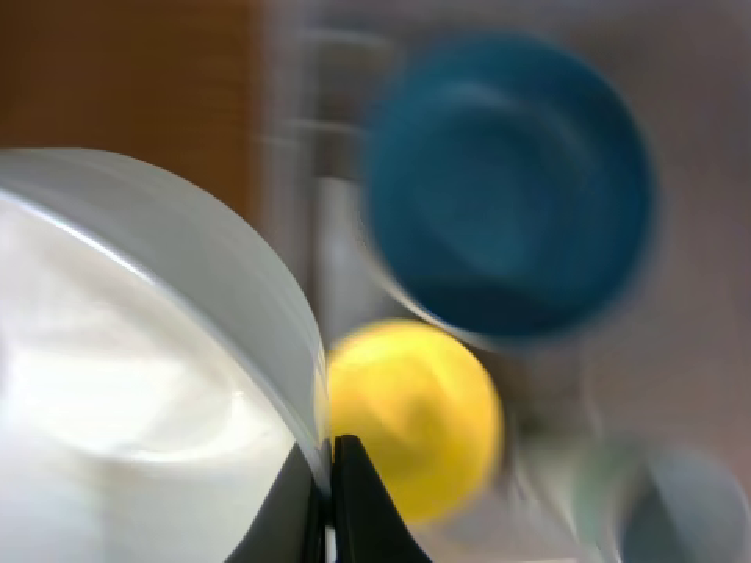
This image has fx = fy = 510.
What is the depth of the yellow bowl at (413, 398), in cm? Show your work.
Physical size ≈ 13.2 cm
Edges: (353, 335), (480, 487)
Apparent size = √((480 − 353)² + (487 − 335)²) = 198 px
Depth = focal length × physical size / apparent size = 510 × 13.2 / 198 = 34.0 cm
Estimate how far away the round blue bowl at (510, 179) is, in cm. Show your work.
Physical size ≈ 19.7 cm
Edges: (509, 36), (509, 340)
Apparent size = 340 − 36 = 304 px
Depth = focal length × physical size / apparent size = 510 × 19.7 / 304 = 33.0 cm
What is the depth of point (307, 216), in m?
0.376
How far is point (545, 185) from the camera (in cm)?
35.7
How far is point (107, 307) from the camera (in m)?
0.131
